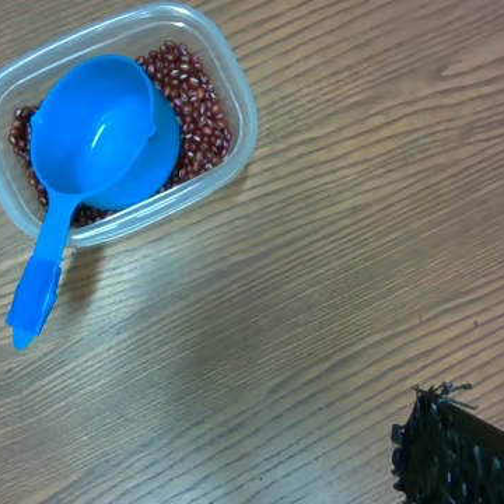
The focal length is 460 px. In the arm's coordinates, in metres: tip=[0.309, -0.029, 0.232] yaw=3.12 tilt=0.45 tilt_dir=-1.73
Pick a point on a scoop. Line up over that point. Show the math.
Scoop: at (95, 140)
Going straight down, the gripper lands at: (168, 303)
Error right in the picture ≈ -0.048 m
Error up in the picture ≈ 0.110 m
Picture right, in the arm's axes = (cos(yaw), sin(yaw)) = (cos(3.12), sin(3.12)) = (-1.000, 0.022)
Picture up, in the arm's axes = (-sin(yaw), cos(yaw)) = (-0.022, -1.000)
Move = error right · picture right + error up · picture up = -0.048 · (-1.000, 0.022) + 0.110 · (-0.022, -1.000) = (0.046, -0.111) m
Goal = tip + move = (0.309, -0.029) + (0.046, -0.111) = (0.355, -0.140) m
Length of the move = √(0.046² + (-0.111)²) = 0.120 m
Lined up already (within 0.02 m)? 0.120 ≥ 0.02, so no
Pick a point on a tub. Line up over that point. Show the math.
Tub: at (233, 86)
Going straight down, the gripper lands at: (168, 303)
Error right in the picture ≈ 0.036 m
Error up in the picture ≈ 0.137 m
Picture right, in the arm's axes = (cos(yaw), sin(yaw)) = (cos(3.12), sin(3.12)) = (-1.000, 0.022)
Picture up, in the arm's axes = (-sin(yaw), cos(yaw)) = (-0.022, -1.000)
Move = error right · picture right + error up · picture up = 0.036 · (-1.000, 0.022) + 0.137 · (-0.022, -1.000) = (-0.039, -0.136) m
Goal = tip + move = (0.309, -0.029) + (-0.039, -0.136) = (0.270, -0.165) m
Length of the move = √((-0.039)² + (-0.136)²) = 0.141 m
Lined up already (within 0.02 m)? 0.141 ≥ 0.02, so no
